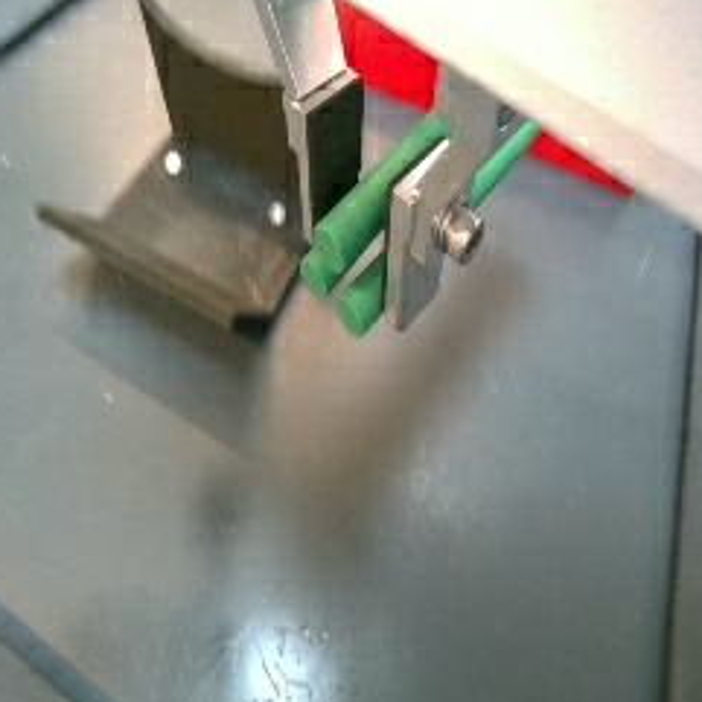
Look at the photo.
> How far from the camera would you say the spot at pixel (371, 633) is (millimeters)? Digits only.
184
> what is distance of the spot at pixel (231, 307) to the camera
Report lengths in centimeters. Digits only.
20.9
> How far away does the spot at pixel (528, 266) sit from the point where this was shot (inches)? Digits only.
10.5
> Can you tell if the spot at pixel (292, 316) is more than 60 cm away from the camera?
Nope
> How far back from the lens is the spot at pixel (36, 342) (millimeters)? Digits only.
238
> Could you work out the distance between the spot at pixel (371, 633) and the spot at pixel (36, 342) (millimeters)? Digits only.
204
